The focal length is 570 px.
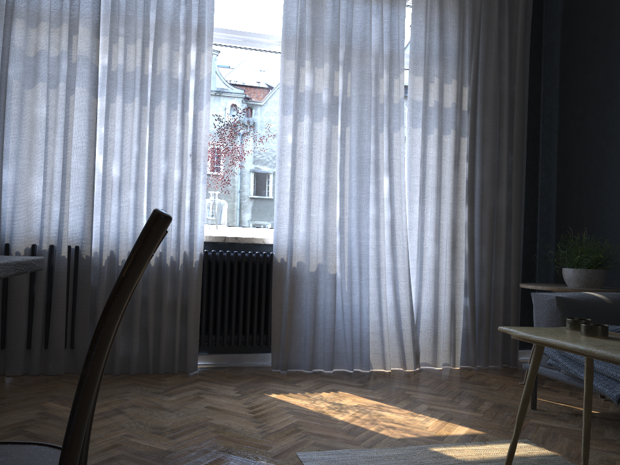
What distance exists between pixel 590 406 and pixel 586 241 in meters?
1.97

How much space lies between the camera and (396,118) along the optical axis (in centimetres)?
379

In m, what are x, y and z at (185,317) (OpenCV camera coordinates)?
(-0.76, 0.52, 3.46)

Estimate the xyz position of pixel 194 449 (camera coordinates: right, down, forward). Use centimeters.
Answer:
(-43, 82, 214)

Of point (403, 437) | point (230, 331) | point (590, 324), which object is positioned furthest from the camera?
point (230, 331)

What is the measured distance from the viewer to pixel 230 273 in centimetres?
367

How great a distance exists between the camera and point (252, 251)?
3741 millimetres

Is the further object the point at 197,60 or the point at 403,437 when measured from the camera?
the point at 197,60

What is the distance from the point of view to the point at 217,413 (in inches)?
103

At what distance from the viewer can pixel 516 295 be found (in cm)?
401

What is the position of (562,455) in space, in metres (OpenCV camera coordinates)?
(0.99, 0.87, 2.22)

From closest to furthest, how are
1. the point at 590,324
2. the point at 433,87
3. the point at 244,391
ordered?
the point at 590,324 → the point at 244,391 → the point at 433,87

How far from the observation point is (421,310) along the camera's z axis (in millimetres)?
3812

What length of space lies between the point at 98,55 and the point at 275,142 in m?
1.27

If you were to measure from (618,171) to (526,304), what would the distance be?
1.19m

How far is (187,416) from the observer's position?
8.37 ft

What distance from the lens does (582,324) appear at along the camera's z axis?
1637mm

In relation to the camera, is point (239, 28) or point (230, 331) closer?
point (230, 331)

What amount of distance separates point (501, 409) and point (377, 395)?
24.7 inches

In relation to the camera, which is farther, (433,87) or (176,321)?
(433,87)

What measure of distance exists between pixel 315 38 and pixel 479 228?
1704 millimetres

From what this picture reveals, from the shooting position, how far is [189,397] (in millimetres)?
2881

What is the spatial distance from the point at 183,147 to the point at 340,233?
3.63 ft
